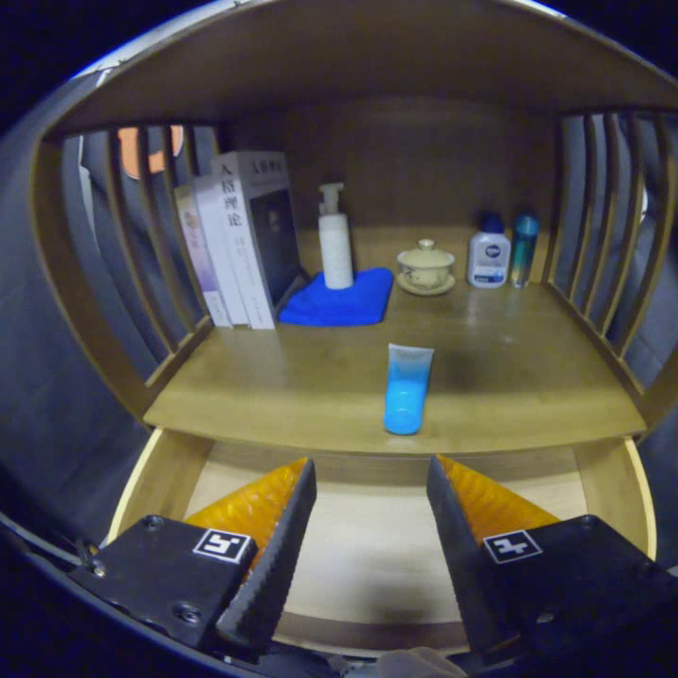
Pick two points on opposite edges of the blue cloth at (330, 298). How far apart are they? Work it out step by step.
Physical size ≈ 14.0 cm
Opposite edges: (287, 302), (388, 295)
Size in the image = √((388 - 287)² + (302 - 295)²) = 101 px
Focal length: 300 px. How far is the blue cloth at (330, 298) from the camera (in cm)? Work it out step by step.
Distance from the camera = focal length × physical size / size in the image = 300 × 14.0 / 101 = 41.6 cm
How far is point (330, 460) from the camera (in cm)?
33.7
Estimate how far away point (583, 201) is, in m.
0.290
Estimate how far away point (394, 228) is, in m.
0.440
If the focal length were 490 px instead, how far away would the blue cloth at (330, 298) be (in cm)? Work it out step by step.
Distance from the camera = focal length × physical size / size in the image = 490 × 14.0 / 101 = 67.9 cm
